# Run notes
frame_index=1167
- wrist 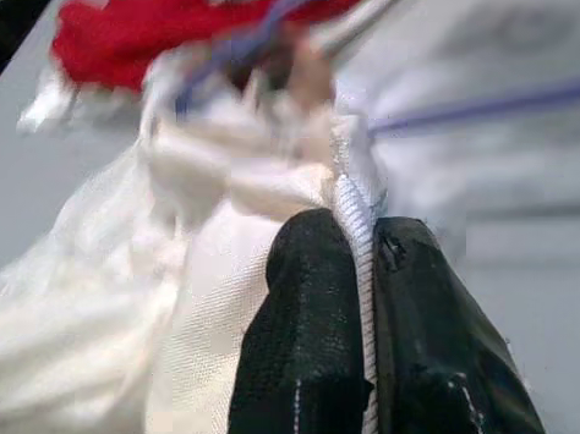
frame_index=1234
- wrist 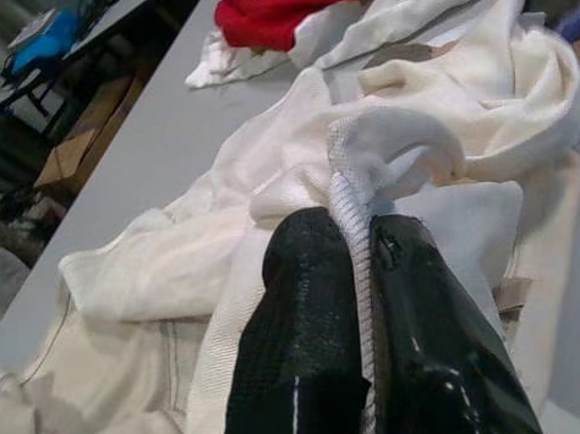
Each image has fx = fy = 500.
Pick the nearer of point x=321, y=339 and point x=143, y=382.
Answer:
point x=321, y=339
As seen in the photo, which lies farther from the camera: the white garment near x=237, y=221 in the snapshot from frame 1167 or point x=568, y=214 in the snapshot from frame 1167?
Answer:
point x=568, y=214 in the snapshot from frame 1167
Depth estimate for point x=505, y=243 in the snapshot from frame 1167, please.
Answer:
about 22.2 cm
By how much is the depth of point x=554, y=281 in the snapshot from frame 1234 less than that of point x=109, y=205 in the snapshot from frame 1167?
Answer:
17.3 cm
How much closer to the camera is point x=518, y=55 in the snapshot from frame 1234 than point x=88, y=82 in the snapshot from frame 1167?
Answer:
23.7 cm
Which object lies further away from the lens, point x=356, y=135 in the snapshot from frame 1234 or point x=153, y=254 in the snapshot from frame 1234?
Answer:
point x=153, y=254 in the snapshot from frame 1234
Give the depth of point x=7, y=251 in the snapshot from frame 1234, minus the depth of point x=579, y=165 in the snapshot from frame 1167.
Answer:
97.3 cm
